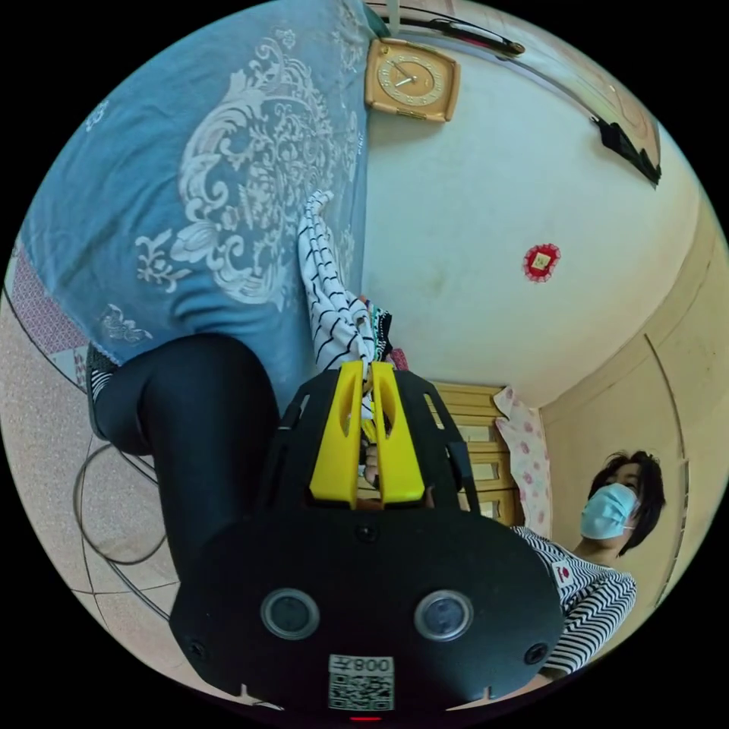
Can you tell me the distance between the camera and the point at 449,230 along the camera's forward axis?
1.140m

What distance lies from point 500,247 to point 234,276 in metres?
1.626

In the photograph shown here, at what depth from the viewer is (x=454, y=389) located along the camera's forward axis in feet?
8.503

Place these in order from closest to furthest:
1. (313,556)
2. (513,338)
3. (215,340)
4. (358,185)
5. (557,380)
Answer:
(313,556)
(215,340)
(358,185)
(513,338)
(557,380)

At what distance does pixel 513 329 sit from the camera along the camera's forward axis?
1782 millimetres

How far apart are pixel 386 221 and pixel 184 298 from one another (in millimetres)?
1330

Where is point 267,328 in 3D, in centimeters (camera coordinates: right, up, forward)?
(-13.5, 5.9, 26.9)

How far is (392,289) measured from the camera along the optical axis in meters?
1.604

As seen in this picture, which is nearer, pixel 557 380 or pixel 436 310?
pixel 436 310

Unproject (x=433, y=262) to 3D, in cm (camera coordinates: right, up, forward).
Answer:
(46.9, 77.4, 136.0)

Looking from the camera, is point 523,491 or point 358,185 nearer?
point 358,185

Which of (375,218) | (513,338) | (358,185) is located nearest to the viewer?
(358,185)

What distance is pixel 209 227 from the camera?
135mm

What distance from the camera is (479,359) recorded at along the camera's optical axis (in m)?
2.235

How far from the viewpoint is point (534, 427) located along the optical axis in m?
2.351

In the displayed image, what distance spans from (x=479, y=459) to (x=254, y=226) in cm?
271.0

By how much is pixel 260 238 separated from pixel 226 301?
85 mm

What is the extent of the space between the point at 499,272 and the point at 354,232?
3.779 feet

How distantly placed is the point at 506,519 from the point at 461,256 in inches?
105.95

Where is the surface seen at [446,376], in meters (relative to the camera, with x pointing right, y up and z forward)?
(1.010, -0.058, 2.594)

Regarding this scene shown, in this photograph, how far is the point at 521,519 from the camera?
5.632ft

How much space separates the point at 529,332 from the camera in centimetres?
177.7

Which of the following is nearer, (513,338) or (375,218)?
(375,218)
